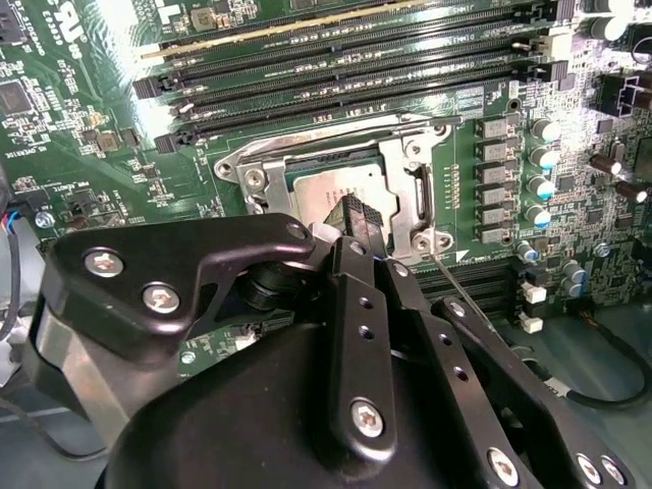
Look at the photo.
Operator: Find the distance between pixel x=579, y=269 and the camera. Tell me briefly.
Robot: About 20.4 cm.
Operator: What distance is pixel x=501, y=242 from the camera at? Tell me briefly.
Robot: 20.1 cm, roughly.
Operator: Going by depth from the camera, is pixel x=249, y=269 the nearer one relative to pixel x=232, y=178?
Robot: yes
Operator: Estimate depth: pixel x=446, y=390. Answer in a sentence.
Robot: The depth is 8.2 cm.
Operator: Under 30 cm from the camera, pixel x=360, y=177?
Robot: yes
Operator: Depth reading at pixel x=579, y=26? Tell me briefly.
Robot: About 15.6 cm from the camera.
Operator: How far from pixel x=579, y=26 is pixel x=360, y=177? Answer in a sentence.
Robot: My estimate is 10.3 cm.
